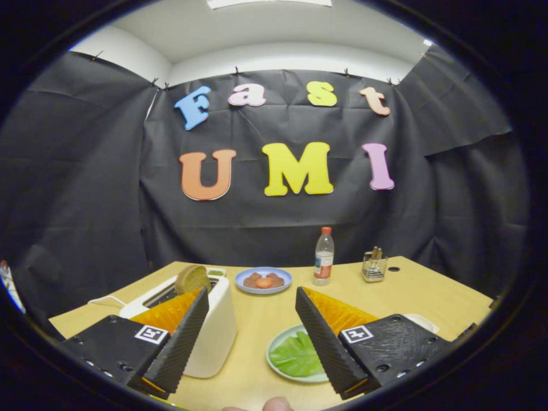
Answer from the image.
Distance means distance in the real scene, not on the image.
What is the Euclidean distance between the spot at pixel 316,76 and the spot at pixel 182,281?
139.6 cm or so.
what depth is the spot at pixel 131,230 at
The depth is 74.7 cm.
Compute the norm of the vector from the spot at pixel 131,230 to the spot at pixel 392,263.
~132.3 cm
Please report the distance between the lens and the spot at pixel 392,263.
The spot at pixel 392,263 sits about 68.3 cm away.
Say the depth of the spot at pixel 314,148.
I'd say 93.1 cm.
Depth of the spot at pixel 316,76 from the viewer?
The camera is 91.7 cm from the spot at pixel 316,76.
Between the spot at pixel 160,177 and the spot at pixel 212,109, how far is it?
Close to 55.7 cm.
